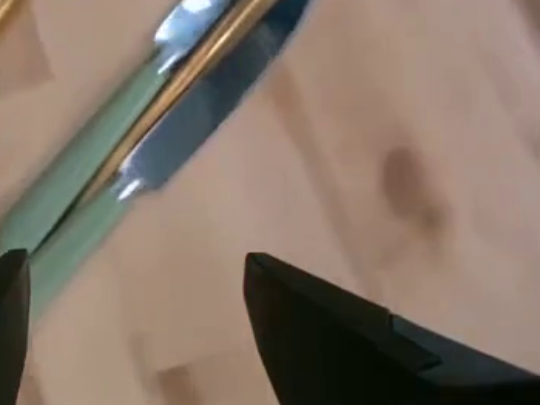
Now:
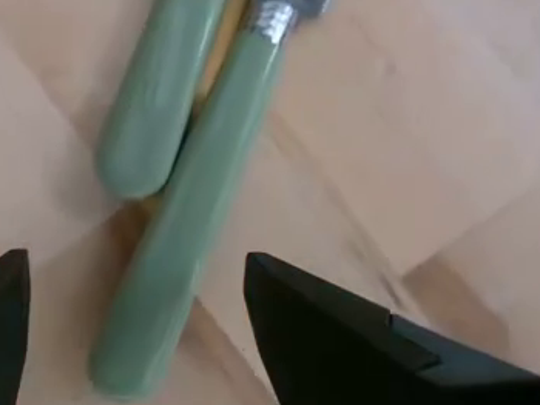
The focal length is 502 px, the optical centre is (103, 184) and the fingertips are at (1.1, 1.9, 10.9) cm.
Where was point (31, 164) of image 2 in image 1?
out of view
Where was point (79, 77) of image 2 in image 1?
[8, 177]
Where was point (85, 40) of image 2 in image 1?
[20, 157]
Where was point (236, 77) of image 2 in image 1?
[93, 211]
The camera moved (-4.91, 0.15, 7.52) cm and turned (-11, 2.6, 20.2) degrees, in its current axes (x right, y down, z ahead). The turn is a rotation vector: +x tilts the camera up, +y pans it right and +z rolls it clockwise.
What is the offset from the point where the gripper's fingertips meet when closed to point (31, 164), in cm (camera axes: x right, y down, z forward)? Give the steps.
In image 1: out of view, so can't triangulate
Estimated depth ≈ 13.6 cm
Right of the camera = (x - centre x) × depth / focal length = (31 - 103) × 13.6 / 502 = -2.0 cm
Down from the camera = (y - centre y) × depth / focal length = (164 - 184) × 13.6 / 502 = -0.5 cm
From the fingertips = (right, down, depth) - fingertips = (-2.0, -0.5, 13.6) - (1.1, 1.9, 10.9) = (-3.1, -2.4, 2.7) cm
Between the fingers? no
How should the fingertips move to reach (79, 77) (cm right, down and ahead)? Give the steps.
In image 1: (8, 177)
Lens distortion: small
With the camera's turn undone = (8, 177) rotated by (11, -2.6, -20.2) degrees = (-31, 119)
Disparity in x = -31 - 79 = -110 px
Pixels from centre = -31 - 103 = -134 px
Depth = (focal length × move right - pixels from centre × move ahead) / disparity = (502 × (-4.91) - (-134) × 7.52) / (-110) = (-2464.82 - (-1007.68)) / (-110) = -1457.14 / (-110) = 13.2 cm
Right of the camera = (x - centre x) × depth / focal length = (79 - 103) × 13.2 / 502 = -0.6 cm
Down from the camera = (y - centre y) × depth / focal length = (77 - 184) × 13.2 / 502 = -2.8 cm
From the fingertips = (right, down, depth) - fingertips = (-0.6, -2.8, 13.2) - (1.1, 1.9, 10.9) = (-1.7, -4.7, 2.3) cm
Between the fingers? no
